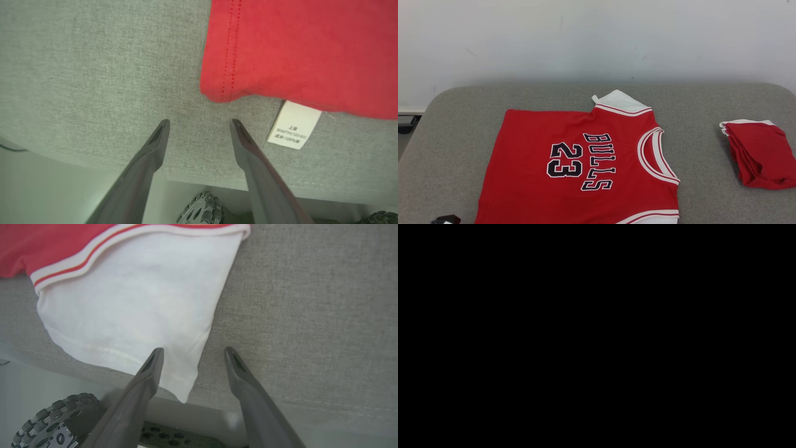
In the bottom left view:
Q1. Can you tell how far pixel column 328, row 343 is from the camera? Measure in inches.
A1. 3.6 in

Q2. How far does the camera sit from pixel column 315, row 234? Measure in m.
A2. 0.082 m

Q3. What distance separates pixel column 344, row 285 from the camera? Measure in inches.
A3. 3.2 in

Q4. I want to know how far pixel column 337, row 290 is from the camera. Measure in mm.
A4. 82 mm

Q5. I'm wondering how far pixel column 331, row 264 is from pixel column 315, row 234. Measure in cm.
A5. 2.0 cm

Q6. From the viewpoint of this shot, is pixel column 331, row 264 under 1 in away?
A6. no

